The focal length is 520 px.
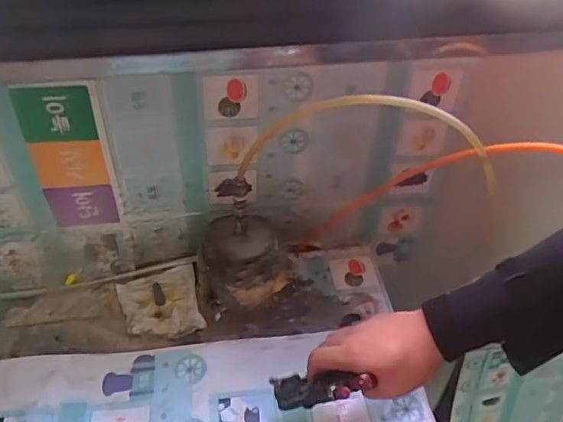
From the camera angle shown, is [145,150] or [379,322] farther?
[145,150]

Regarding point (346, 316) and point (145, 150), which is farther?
point (346, 316)

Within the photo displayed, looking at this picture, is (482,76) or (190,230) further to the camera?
(190,230)

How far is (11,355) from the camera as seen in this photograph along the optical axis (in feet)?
2.102

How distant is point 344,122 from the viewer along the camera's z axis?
2.097 feet

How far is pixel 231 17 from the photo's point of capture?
0.528 metres

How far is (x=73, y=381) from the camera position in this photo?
24.03 inches

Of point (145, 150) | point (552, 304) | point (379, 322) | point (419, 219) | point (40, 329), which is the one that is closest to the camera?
point (552, 304)

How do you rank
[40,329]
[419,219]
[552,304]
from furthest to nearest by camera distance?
[419,219] → [40,329] → [552,304]

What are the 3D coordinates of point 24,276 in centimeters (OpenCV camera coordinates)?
(-35.1, 9.0, 70.5)

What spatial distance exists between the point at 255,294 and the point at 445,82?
351 millimetres

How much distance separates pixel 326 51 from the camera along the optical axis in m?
0.566

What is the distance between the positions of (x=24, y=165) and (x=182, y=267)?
247 mm

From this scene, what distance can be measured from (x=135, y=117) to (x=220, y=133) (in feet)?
0.329

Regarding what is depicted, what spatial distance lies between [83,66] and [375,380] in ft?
1.407

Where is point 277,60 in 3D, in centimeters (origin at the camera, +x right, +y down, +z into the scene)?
(-0.5, -16.6, 56.5)

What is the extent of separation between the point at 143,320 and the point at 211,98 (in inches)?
12.02

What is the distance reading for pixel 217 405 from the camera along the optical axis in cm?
60.9

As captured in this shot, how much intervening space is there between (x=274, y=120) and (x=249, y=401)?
0.337 m

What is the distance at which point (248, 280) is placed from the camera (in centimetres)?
62.9

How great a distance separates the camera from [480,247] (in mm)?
806

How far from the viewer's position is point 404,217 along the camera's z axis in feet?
2.535

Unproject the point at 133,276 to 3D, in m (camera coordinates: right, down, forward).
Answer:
(-0.208, 0.092, 0.723)
